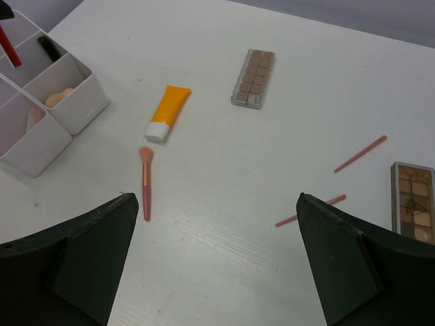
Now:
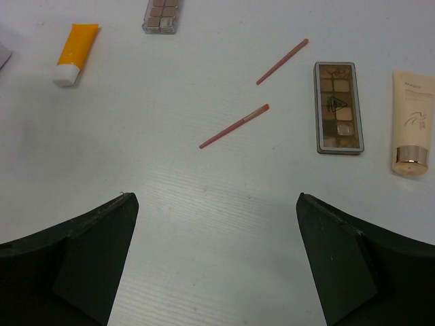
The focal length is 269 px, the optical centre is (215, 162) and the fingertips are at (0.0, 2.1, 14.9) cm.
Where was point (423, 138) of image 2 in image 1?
out of view
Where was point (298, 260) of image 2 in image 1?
out of view
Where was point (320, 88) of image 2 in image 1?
[399, 188]
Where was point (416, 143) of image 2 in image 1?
out of view
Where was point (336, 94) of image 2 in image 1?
[414, 197]
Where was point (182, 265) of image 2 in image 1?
out of view
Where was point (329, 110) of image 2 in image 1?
[408, 212]
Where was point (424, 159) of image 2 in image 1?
out of view
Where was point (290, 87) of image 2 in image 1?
[367, 181]
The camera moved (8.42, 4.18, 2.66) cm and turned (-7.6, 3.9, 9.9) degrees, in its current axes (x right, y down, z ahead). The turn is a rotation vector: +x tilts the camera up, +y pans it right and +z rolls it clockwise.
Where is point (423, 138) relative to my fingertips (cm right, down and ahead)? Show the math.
In image 1: out of view, so can't triangulate
Depth ≈ 28.6 cm
Right of the camera ≈ 22.5 cm
Down from the camera ≈ -2.5 cm
From the fingertips = (right, down, depth) - fingertips = (22.5, -2.5, 28.6) - (0.0, 2.1, 14.9) = (22.5, -4.6, 13.7) cm
Would closing now pinch that exact spot? no
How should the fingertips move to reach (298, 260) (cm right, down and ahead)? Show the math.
In image 1: out of view, so can't triangulate
Depth ≈ 28.6 cm
Right of the camera ≈ 8.9 cm
Down from the camera ≈ 10.6 cm
From the fingertips = (right, down, depth) - fingertips = (8.9, 10.6, 28.6) - (0.0, 2.1, 14.9) = (8.9, 8.5, 13.7) cm
Would closing now pinch that exact spot? no
